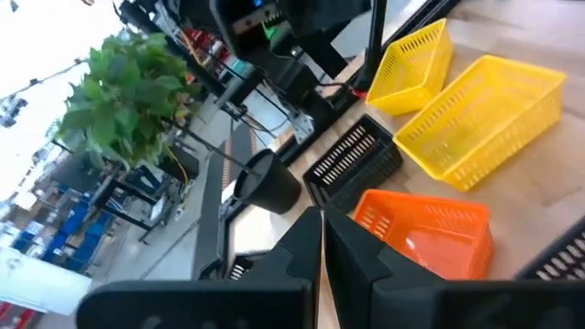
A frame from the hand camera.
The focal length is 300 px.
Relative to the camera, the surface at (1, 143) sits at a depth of 386cm.
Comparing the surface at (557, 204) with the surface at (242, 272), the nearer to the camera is the surface at (557, 204).
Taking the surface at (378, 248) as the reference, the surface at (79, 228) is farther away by 436cm.
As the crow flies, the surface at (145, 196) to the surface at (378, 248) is 450cm.
